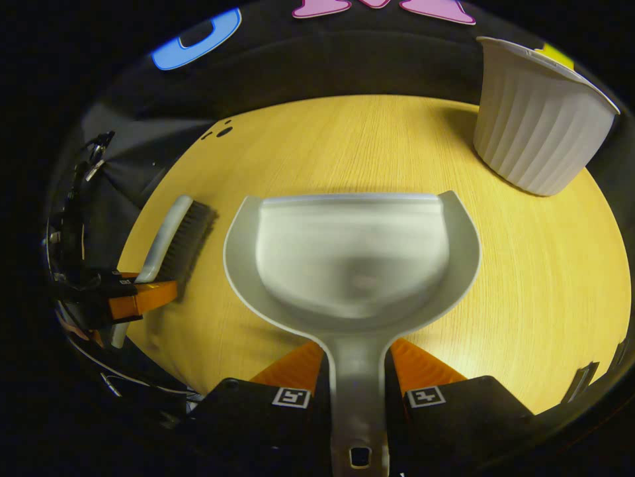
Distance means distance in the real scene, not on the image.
### how far away is point (220, 242) from point (395, 160)
Tell me briefly.
Roughly 25.8 centimetres in a straight line.

### Estimate the camera's range to point (240, 371). Tell me briefly.
Maybe 16.9 centimetres.

### Which is further into the scene, point (220, 242) or point (442, 276)? Tell me briefly.
That would be point (220, 242).

### From this vantage point, how far off is point (395, 160)? Tell me briefly.
The camera is 25.1 centimetres from point (395, 160).

### What distance is point (374, 166) from the camera at? Tell me briefly.
Depth: 25.3 centimetres.

